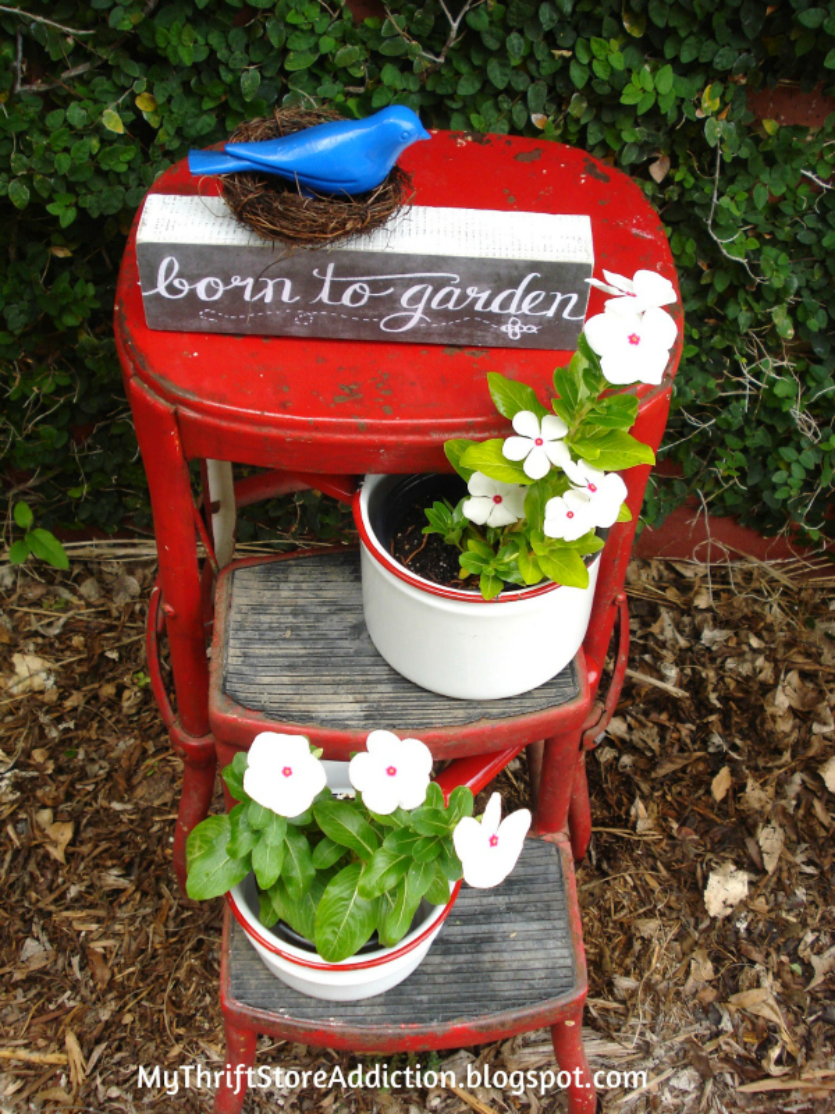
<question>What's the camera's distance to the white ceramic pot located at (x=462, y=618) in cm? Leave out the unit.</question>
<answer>107.3</answer>
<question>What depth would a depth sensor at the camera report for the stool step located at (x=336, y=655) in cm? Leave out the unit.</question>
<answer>120.5</answer>
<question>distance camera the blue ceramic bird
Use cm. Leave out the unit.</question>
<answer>104.0</answer>
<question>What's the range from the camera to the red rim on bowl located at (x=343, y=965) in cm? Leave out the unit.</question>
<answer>114.3</answer>
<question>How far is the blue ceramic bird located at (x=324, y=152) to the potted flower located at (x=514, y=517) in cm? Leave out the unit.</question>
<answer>27.8</answer>
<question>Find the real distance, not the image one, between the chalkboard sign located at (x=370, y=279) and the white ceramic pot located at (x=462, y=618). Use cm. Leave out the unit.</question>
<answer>24.4</answer>
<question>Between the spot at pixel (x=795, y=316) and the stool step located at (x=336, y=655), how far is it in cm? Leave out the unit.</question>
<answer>67.0</answer>
